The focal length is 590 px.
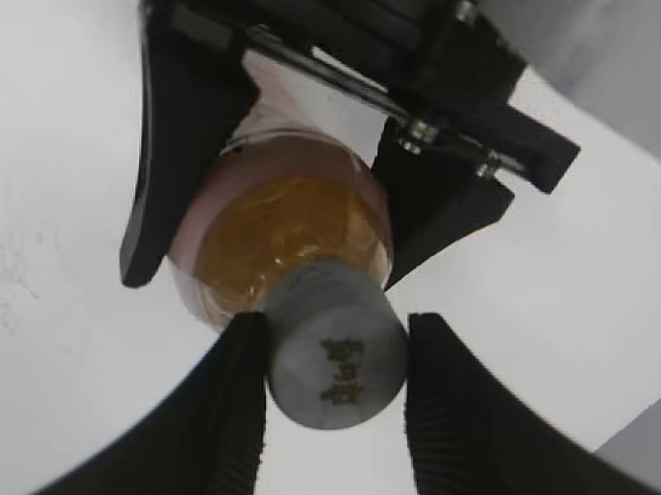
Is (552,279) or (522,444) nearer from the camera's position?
(522,444)

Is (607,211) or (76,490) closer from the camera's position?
(76,490)

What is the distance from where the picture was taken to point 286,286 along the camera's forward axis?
12.1 centimetres

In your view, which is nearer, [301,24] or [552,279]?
[301,24]

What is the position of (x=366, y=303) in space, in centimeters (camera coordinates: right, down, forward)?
(0.7, 1.1, 11.1)

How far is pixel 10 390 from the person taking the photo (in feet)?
1.088

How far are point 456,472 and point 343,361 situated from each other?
3.8 cm

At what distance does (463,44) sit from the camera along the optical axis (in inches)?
5.05

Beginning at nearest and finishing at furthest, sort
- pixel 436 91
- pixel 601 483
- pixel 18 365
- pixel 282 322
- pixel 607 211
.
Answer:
1. pixel 601 483
2. pixel 282 322
3. pixel 436 91
4. pixel 18 365
5. pixel 607 211

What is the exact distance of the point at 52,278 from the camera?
314mm

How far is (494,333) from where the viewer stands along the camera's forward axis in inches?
16.08

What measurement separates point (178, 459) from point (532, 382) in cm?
40.6

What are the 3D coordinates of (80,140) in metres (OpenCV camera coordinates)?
(-0.122, -0.052, 0.293)

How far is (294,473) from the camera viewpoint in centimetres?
40.8

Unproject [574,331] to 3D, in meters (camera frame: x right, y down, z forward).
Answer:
(0.176, 0.061, 0.428)

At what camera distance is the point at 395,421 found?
1.359 feet

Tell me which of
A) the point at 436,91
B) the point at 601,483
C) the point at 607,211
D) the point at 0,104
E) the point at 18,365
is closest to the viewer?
the point at 601,483

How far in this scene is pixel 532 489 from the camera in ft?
0.210

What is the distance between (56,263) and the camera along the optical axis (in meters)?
0.312

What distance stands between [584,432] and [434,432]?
1.440 ft

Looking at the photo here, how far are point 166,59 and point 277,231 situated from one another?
0.045 metres

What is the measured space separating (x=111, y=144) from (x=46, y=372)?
0.134 meters
